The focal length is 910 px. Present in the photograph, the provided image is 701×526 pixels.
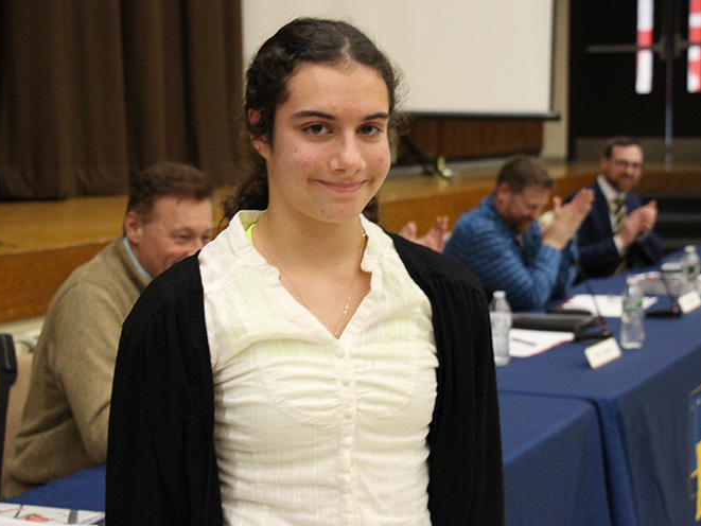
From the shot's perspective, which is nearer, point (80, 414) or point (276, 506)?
point (276, 506)

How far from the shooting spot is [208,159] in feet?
15.6

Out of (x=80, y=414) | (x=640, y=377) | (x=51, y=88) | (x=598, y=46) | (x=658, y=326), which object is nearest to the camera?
(x=80, y=414)

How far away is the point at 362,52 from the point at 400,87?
201mm

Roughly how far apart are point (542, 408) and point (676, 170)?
6.34 meters

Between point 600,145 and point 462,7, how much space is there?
13.7ft

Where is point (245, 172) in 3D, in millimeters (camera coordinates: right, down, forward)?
(-138, -119, 1196)

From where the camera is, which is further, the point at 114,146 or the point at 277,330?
the point at 114,146

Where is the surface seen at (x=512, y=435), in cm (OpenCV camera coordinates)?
(32, 34, 181)

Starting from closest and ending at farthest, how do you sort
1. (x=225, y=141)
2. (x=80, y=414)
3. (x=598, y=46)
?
1. (x=80, y=414)
2. (x=225, y=141)
3. (x=598, y=46)

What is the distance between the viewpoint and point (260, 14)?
5.00 metres

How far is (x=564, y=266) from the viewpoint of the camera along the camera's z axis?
3.44m

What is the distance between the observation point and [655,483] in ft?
7.11

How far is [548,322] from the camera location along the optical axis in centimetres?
279

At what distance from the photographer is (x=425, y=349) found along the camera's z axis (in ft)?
3.58

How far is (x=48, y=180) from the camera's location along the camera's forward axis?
3998 mm

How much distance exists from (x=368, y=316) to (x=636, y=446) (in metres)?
1.25

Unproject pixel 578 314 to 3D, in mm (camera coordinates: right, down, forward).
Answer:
(714, 161, 2863)

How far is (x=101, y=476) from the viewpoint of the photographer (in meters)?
1.64

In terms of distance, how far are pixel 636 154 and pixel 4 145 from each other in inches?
126

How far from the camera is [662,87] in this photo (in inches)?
375

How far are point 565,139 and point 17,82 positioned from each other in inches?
280
